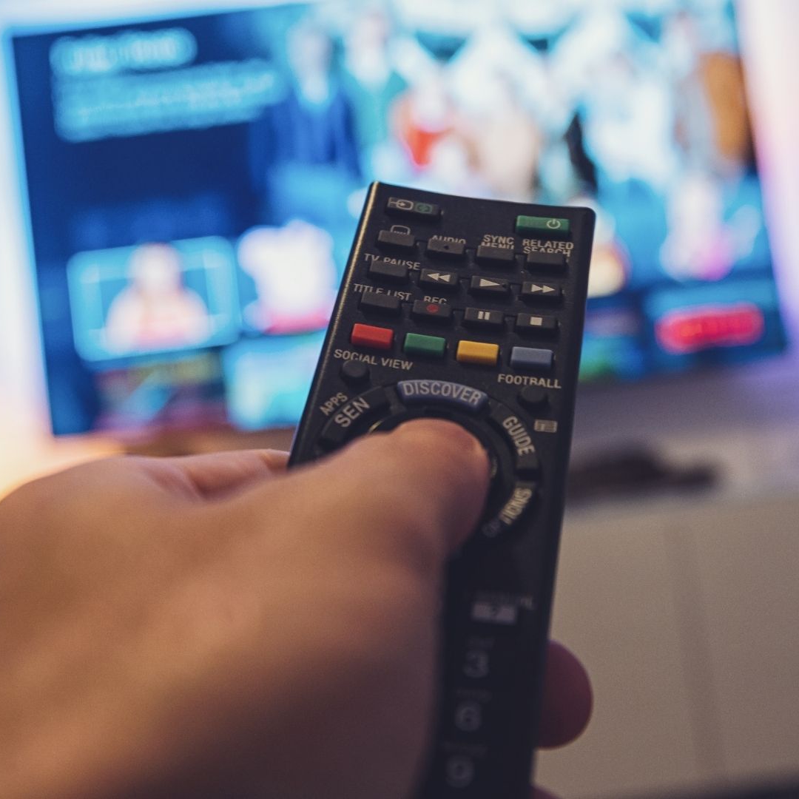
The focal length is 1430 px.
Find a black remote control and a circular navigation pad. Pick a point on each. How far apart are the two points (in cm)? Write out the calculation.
Black remote control: pixel (499, 384), depth ≈ 30.0 cm
Circular navigation pad: pixel (467, 414), depth ≈ 29.2 cm
Offset across the image ≈ 1.0 cm
Depth offset = 30.0 − 29.2 = 0.8 cm
Distance = √(offset across the image² + depth offset²) = √(1.0² + 0.8²) = 1.3 cm
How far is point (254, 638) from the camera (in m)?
0.205
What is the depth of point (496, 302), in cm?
31.4
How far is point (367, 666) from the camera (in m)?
0.212
